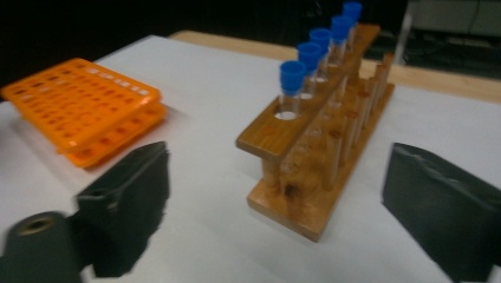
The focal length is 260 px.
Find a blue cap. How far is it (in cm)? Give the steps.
Location: (293, 68)
Edge pixels: (293, 60), (293, 93)
Apparent span = 93 - 60 = 33 px
True span ~ 2.2 cm
Depth = focal length * true span / apparent span = 260 * 2.2 / 33 = 17.3 cm
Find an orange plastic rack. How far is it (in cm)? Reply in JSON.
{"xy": [91, 109], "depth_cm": 30.6}
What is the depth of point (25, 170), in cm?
31.0
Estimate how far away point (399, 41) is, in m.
1.477
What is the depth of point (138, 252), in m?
0.072
